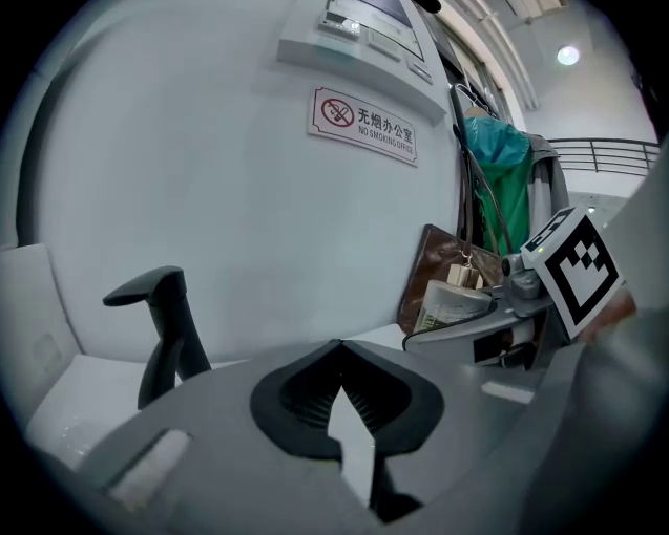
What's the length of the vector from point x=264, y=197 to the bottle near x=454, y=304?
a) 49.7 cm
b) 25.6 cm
b) 25.6 cm
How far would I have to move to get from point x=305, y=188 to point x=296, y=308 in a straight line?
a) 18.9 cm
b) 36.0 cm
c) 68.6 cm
a) 18.9 cm
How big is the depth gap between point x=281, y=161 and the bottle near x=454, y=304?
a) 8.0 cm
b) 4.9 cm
a) 8.0 cm
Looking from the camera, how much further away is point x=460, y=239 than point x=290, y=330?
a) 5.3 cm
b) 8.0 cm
a) 5.3 cm
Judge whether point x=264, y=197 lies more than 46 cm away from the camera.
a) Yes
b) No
b) No
